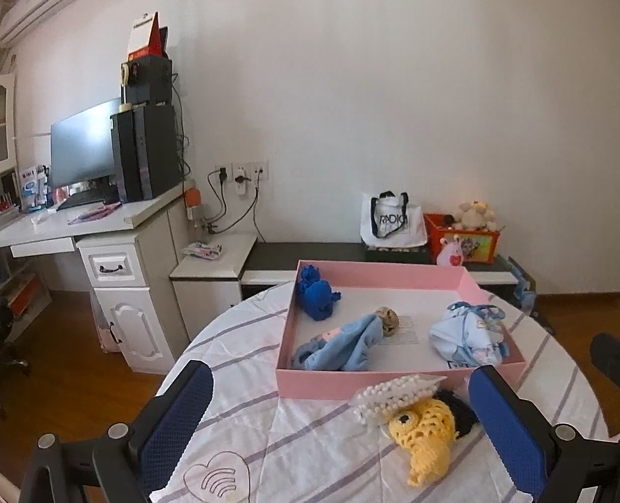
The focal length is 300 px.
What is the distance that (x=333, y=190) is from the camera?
1.417 m

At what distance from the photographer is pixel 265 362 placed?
0.370 meters

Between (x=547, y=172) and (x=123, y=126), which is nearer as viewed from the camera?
(x=123, y=126)

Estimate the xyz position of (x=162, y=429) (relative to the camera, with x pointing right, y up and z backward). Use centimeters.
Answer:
(-4.4, -4.9, -6.9)

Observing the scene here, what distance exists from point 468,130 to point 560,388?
1301 mm

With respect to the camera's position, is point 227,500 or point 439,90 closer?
point 227,500

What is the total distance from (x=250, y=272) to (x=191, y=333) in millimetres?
433

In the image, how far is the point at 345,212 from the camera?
1.457 meters

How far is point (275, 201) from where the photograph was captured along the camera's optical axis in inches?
57.08

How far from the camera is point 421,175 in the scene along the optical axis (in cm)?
135.8

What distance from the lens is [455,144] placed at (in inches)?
50.42

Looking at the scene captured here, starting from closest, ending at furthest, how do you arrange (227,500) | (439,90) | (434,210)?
(227,500) < (439,90) < (434,210)

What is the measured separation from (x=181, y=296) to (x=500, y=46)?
1.895 metres

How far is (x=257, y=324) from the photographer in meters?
0.441

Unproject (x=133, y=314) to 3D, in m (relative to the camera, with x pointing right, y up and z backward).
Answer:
(-0.726, -0.235, -1.086)

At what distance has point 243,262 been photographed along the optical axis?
127.0 cm

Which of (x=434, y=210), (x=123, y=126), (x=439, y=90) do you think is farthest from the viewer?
(x=434, y=210)

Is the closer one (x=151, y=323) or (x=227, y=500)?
(x=227, y=500)

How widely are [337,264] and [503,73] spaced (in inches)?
54.59

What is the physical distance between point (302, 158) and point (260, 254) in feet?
1.570

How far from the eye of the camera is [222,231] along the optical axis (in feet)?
4.972

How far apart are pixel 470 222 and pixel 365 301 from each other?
3.429ft

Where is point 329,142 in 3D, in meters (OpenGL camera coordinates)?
(0.078, 0.494, -1.322)
